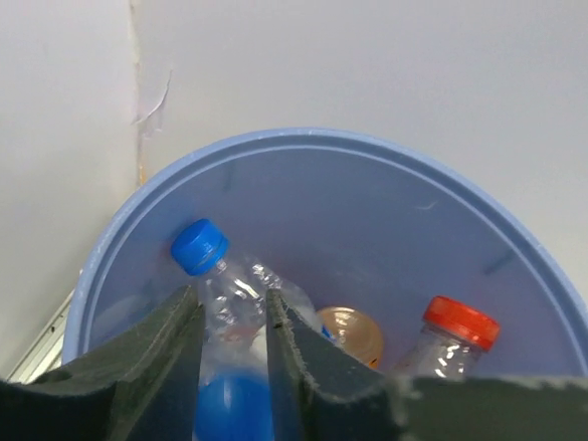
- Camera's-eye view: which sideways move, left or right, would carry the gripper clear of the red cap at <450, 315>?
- Left
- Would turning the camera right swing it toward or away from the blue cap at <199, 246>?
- Away from
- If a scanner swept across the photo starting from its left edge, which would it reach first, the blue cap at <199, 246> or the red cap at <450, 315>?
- The blue cap
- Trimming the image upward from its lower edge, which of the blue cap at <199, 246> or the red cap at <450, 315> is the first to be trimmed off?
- The red cap
